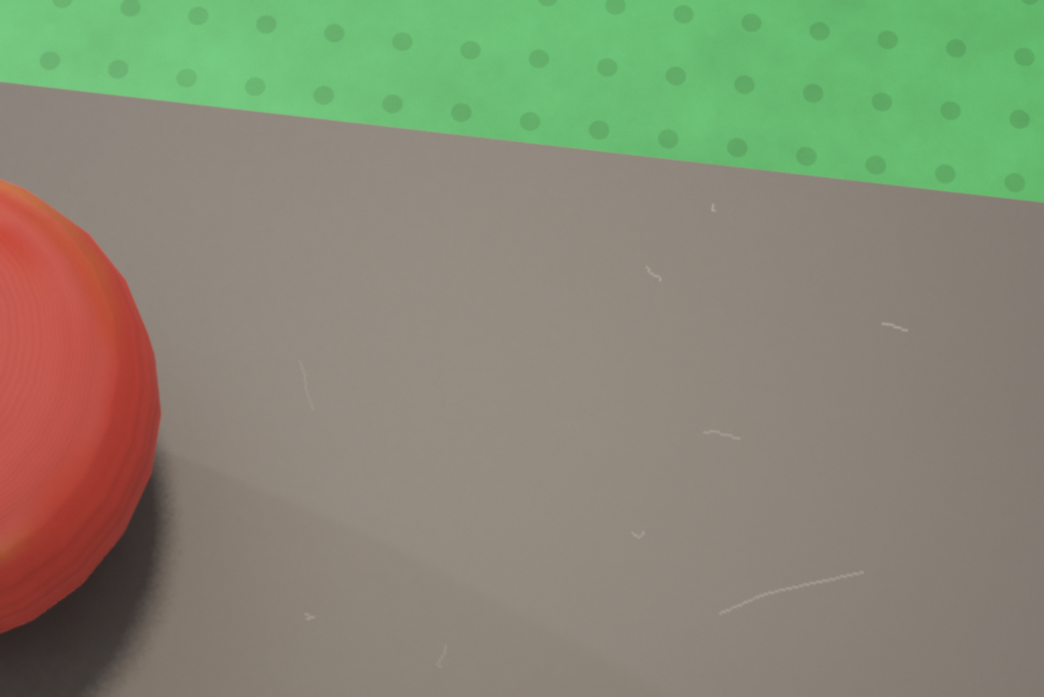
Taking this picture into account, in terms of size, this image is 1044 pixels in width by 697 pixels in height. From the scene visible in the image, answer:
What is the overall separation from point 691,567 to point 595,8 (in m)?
1.331

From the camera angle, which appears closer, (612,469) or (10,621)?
(10,621)

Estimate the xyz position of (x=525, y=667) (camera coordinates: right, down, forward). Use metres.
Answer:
(0.001, 0.055, 0.487)

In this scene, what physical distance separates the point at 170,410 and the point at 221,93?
4.237 feet

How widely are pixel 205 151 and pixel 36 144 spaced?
3.1 cm

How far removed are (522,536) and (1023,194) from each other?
1312 millimetres

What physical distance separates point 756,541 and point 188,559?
100mm

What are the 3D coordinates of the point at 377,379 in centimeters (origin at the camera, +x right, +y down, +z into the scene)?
(-2.6, 0.6, 50.4)

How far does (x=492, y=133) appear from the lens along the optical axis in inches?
69.64

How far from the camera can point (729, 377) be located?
1.657ft

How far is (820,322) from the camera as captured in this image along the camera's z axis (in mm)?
509

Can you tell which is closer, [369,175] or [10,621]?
[10,621]

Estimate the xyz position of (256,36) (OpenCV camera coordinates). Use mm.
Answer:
(-169, -199, 1788)

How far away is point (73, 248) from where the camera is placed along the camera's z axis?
45.0cm

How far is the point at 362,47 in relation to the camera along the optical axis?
178.7 cm

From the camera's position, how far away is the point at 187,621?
19.23 inches

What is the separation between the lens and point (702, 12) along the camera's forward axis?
1.800 meters

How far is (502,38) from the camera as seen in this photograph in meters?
1.791

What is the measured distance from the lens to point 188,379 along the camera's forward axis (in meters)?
0.503

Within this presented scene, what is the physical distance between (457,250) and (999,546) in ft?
0.364
